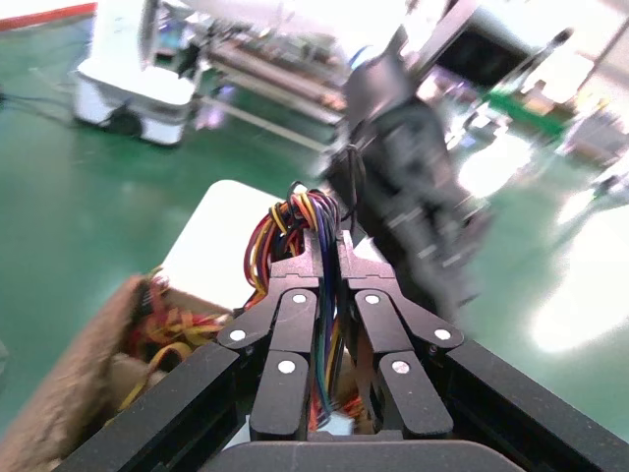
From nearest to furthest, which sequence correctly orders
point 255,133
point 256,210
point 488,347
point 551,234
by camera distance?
point 256,210, point 488,347, point 255,133, point 551,234

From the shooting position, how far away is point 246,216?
0.974 meters

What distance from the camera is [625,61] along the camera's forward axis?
14.752 ft

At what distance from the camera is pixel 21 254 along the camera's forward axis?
63.31 inches

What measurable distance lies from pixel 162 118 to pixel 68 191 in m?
0.718

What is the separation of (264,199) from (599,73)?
16.366 ft

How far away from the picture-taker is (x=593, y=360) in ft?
7.988

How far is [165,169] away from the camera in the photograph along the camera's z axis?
237.5cm

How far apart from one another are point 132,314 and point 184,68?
8.312ft

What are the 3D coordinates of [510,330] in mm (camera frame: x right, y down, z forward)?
(1061, 515, 2353)

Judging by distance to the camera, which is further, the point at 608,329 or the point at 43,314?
the point at 608,329

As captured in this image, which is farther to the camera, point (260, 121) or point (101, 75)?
point (260, 121)

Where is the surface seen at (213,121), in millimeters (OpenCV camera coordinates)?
(-716, -810, 3009)

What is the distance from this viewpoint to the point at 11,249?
1.608 metres

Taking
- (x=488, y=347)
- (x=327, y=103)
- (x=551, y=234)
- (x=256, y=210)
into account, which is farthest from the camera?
(x=551, y=234)

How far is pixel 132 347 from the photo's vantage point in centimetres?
36.6

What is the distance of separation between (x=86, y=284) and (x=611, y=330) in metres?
3.018

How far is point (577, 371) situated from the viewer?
2299mm

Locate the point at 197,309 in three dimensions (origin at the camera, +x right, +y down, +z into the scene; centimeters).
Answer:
(-10.7, 6.7, 38.5)

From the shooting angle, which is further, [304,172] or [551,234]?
[551,234]

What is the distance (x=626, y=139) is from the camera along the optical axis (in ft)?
16.046

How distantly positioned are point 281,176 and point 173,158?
26.54 inches

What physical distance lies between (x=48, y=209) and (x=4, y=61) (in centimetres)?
161.1
